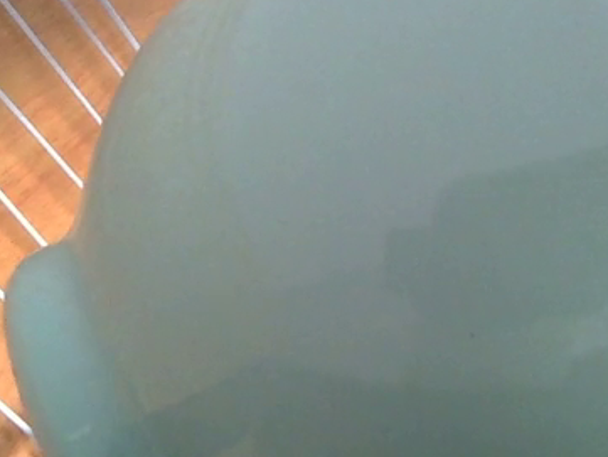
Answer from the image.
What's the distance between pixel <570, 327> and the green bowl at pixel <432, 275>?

roughly 12 millimeters

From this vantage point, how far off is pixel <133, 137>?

roughly 73 millimeters

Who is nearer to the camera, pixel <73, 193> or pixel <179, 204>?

pixel <179, 204>

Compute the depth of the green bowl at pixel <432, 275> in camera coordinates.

roughly 56 millimeters

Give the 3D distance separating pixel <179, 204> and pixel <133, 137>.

roughly 11 millimeters

